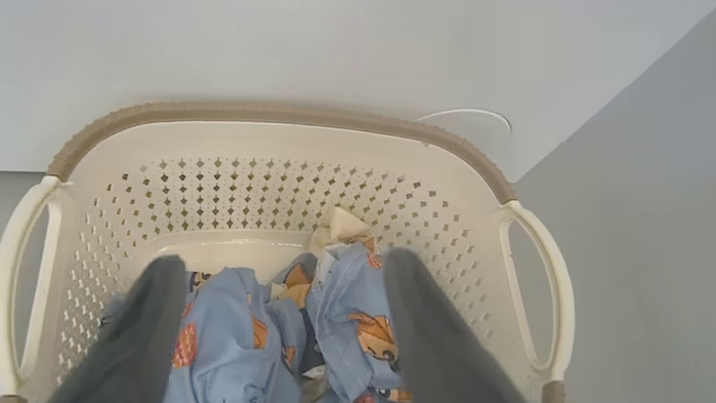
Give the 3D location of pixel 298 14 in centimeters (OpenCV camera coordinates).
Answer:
(-3.0, -9.5, 25.4)

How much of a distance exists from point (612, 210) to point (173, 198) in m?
0.422

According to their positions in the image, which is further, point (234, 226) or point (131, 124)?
point (234, 226)

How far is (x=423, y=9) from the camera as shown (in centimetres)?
26.6

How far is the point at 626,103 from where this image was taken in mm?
617

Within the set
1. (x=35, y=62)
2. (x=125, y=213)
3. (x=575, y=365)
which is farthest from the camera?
(x=575, y=365)

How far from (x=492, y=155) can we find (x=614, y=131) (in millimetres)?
233

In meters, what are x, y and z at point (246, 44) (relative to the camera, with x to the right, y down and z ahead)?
(-0.060, -0.085, 0.268)

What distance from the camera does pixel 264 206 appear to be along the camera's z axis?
1.269ft

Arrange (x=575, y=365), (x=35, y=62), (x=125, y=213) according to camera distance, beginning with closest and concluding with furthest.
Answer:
1. (x=35, y=62)
2. (x=125, y=213)
3. (x=575, y=365)

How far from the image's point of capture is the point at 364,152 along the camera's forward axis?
1.155 feet

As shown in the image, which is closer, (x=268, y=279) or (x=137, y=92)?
(x=137, y=92)

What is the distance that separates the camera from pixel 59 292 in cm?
25.6

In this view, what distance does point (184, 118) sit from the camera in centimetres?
29.8

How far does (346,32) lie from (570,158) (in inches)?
14.14

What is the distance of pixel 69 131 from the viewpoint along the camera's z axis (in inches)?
12.33

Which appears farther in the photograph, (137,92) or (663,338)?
(663,338)

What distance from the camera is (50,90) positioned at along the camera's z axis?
27.5 centimetres

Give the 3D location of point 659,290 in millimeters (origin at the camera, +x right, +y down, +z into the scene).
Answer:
(278, 82, 507)

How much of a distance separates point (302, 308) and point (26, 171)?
242mm

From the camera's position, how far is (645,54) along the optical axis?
0.333 meters

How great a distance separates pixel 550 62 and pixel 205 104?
214 millimetres

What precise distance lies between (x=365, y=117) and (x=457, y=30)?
81 millimetres
